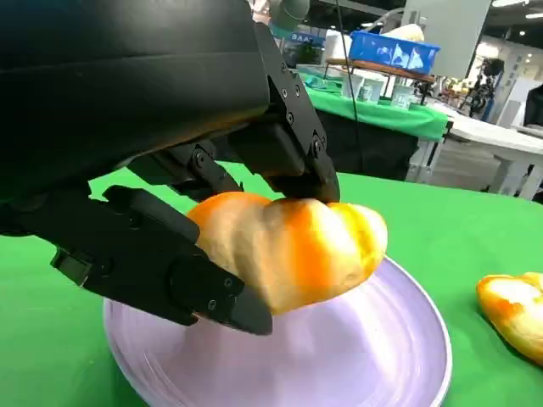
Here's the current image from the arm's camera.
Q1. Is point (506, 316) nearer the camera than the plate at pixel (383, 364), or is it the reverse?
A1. plate at pixel (383, 364)

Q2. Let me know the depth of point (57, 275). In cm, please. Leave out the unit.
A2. 21.3

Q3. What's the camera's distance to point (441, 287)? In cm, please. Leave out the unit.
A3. 27.8

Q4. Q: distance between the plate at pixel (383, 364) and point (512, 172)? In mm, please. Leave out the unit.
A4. 1117

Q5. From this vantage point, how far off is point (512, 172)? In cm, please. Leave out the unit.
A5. 104.6

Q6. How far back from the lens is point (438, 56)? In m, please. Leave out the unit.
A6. 1.189

